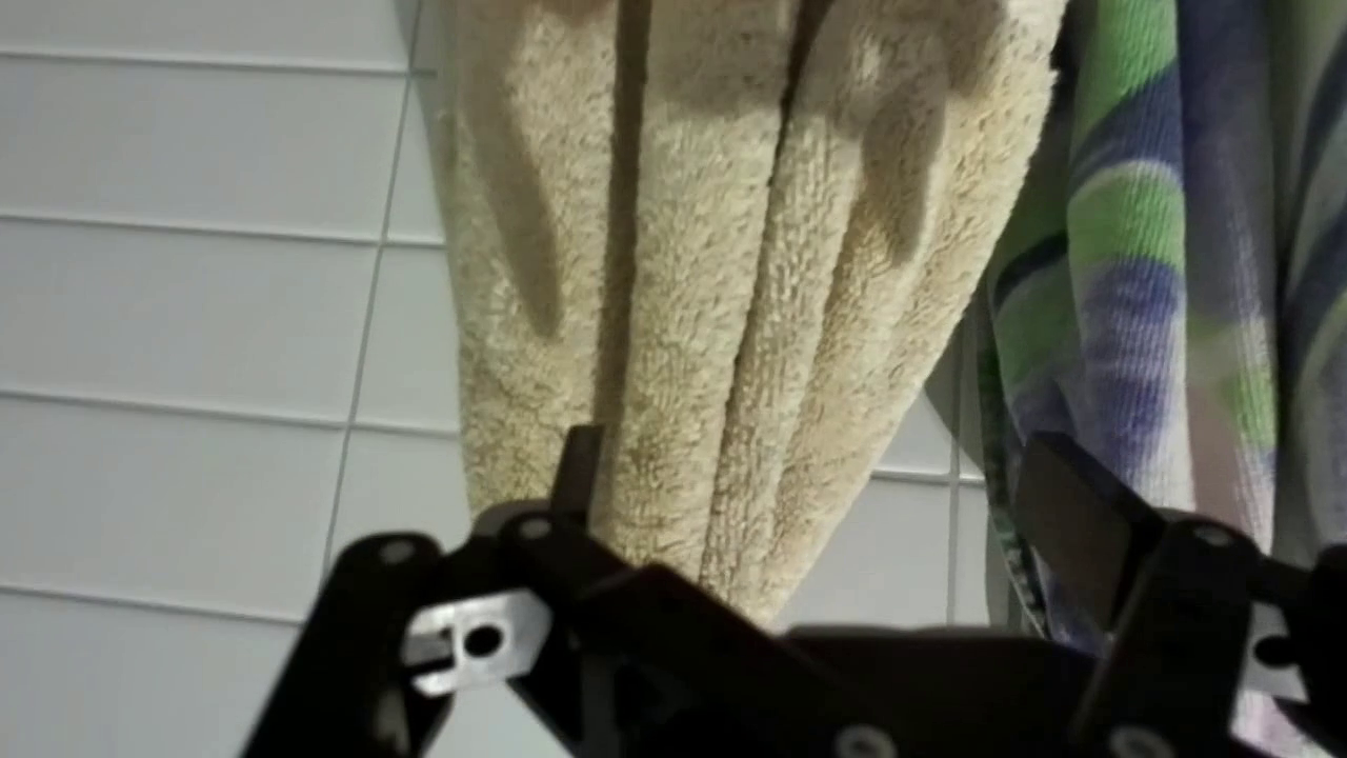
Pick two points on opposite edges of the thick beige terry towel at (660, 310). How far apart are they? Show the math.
Real span ≈ 13.3 cm
Endpoints: (459, 310), (962, 310)
Span in pixels = 962 − 459 = 503 px
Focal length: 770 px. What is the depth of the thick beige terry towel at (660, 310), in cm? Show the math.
Distance from the camera = focal length × real span / span in pixels = 770 × 13.3 / 503 = 20.4 cm
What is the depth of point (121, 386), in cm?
29.7
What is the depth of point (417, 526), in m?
0.28
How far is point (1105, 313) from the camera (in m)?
0.18
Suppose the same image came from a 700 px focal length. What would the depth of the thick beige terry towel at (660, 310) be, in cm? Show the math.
Distance from the camera = focal length × real span / span in pixels = 700 × 13.3 / 503 = 18.5 cm
